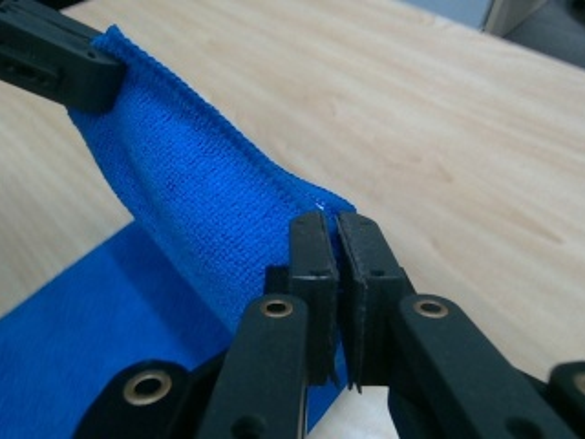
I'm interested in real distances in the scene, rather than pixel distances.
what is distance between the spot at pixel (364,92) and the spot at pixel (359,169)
Around 8.6 centimeters.
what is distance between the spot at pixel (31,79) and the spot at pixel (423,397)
Around 14.6 centimeters.
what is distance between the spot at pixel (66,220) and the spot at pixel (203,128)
Around 15.9 centimeters.
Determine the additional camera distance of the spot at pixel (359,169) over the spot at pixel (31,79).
Looks like 13.6 centimeters.
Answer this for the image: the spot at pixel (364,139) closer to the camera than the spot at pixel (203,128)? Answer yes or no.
No
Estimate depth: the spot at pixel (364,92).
Around 31.7 centimeters.
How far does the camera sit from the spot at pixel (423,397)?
About 6.1 centimeters.
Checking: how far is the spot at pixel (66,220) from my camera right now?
That's 24.5 centimeters.
